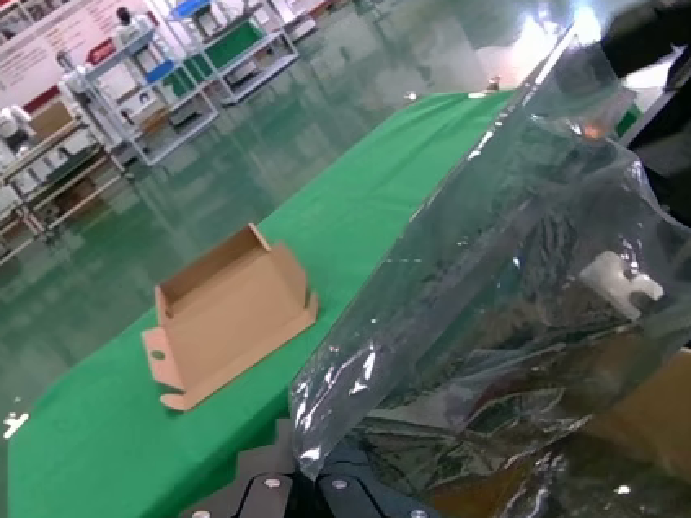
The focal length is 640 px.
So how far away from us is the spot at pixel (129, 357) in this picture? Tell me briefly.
Somewhere near 1.22 m.
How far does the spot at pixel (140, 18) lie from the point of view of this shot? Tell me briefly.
About 7.01 m from the camera.
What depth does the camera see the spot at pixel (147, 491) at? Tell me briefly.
0.85 m from the camera.
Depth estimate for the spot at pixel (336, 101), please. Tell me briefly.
Close to 5.18 m.
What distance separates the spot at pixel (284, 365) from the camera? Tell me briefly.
It's 0.93 m away.
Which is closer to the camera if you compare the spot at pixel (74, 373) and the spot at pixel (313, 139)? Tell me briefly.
Pretty sure it's the spot at pixel (74, 373).
